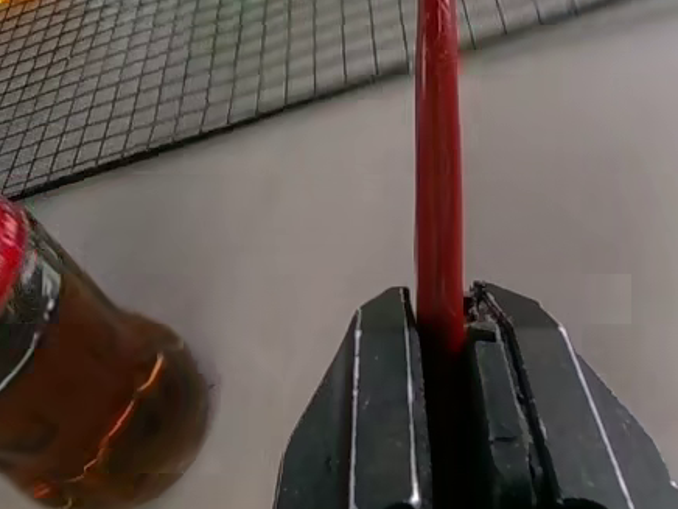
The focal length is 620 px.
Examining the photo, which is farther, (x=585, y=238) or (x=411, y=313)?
(x=585, y=238)

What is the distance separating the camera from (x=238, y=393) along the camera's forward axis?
7.07 inches

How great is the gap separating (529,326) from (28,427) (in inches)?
4.73

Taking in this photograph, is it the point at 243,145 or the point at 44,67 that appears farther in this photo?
the point at 44,67

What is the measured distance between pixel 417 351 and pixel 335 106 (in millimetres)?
168

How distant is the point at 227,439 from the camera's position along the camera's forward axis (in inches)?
6.82

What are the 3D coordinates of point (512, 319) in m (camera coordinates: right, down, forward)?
(0.022, 0.008, 0.077)

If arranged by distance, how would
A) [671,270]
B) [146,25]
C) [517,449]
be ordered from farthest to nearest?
[146,25], [671,270], [517,449]

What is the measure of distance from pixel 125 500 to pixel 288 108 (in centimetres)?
14.7

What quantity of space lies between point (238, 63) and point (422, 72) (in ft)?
0.665

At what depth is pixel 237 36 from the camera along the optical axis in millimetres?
276

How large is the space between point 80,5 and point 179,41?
9.5 cm

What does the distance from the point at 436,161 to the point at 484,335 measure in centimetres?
2.2

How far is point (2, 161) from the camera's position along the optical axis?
0.925ft

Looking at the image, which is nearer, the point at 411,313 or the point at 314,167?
the point at 411,313

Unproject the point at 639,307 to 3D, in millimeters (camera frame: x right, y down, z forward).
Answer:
(76, 13, 149)

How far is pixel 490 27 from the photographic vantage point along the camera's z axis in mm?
224

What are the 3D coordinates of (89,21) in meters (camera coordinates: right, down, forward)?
(-0.132, -0.124, 0.331)

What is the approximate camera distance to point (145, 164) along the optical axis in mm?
246

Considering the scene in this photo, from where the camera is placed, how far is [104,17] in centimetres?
32.7

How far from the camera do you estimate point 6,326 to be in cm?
13.2

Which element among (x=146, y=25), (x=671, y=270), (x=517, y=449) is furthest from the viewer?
(x=146, y=25)

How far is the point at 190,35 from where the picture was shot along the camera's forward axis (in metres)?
0.290
